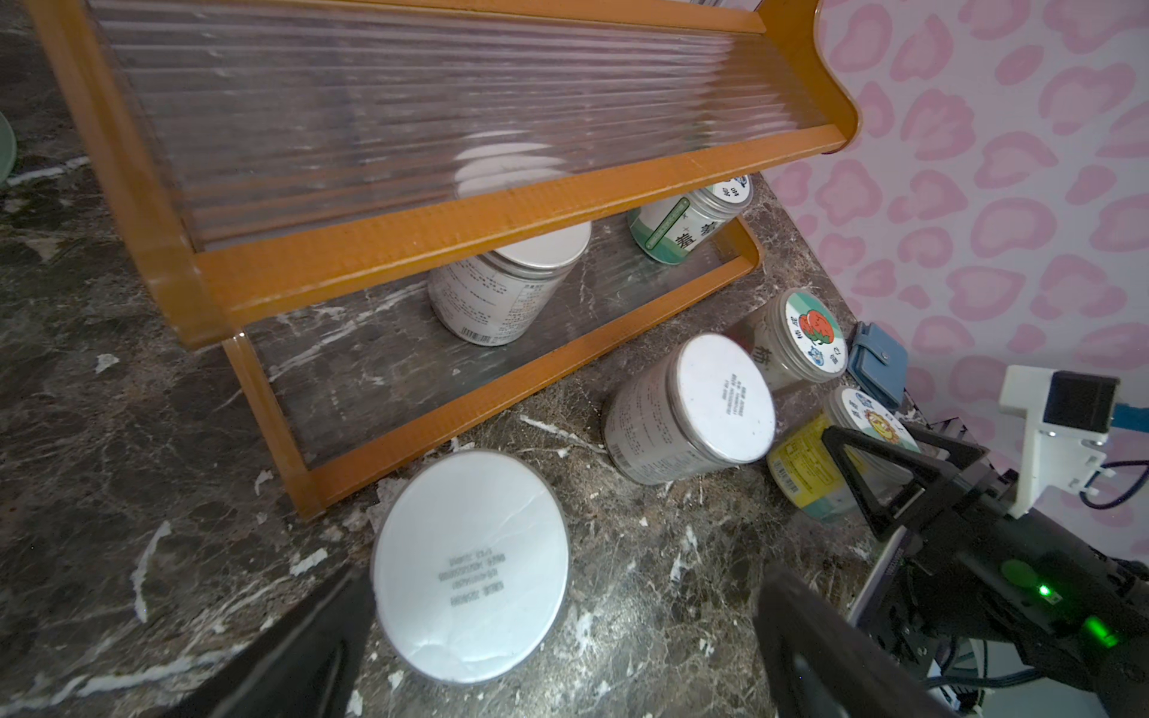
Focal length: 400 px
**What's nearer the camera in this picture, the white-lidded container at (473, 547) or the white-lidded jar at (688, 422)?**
white-lidded container

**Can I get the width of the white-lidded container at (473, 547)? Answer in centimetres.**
8.2

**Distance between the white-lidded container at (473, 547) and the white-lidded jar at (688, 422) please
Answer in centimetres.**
14.6

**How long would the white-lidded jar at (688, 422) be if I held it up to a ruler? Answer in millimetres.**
123

